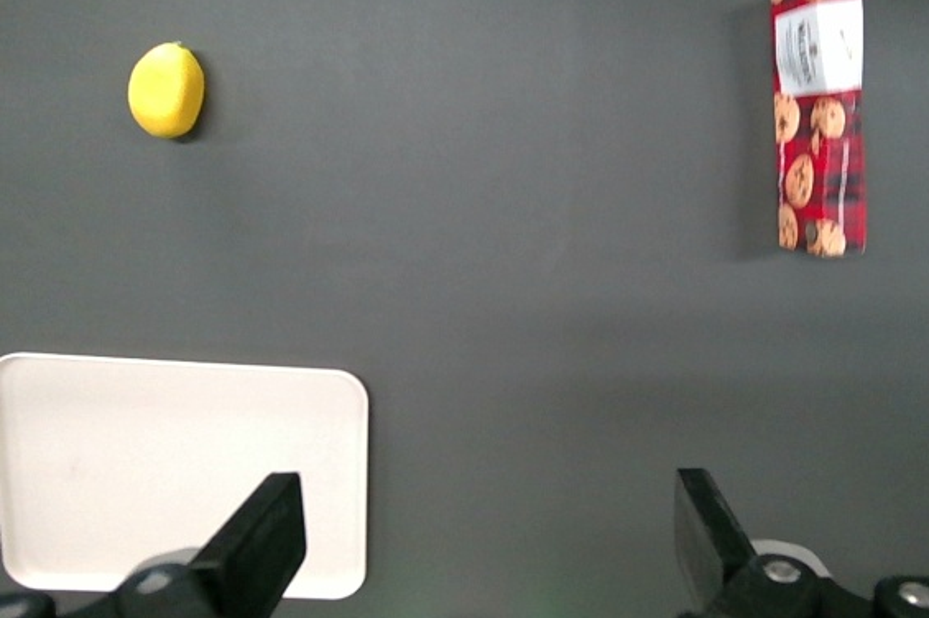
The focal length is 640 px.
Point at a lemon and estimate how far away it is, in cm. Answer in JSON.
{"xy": [166, 89], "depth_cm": 55.9}
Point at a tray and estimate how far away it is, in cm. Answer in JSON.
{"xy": [166, 465], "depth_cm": 65.2}
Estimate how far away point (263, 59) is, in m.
0.591
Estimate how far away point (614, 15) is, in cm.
59.5
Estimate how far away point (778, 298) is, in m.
0.648
